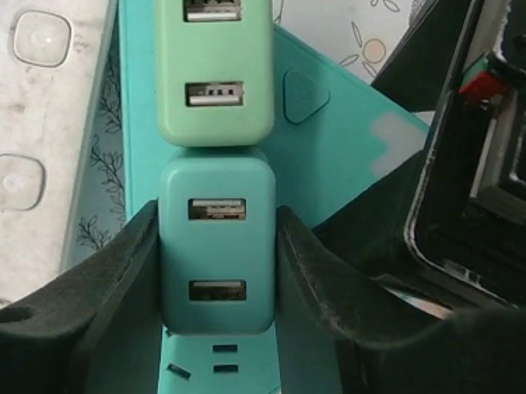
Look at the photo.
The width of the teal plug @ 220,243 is 24 millimeters.
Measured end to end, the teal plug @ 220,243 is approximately 40 millimeters.
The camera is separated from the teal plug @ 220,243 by 119 millimeters.
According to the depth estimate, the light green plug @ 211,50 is 118 millimeters from the camera.
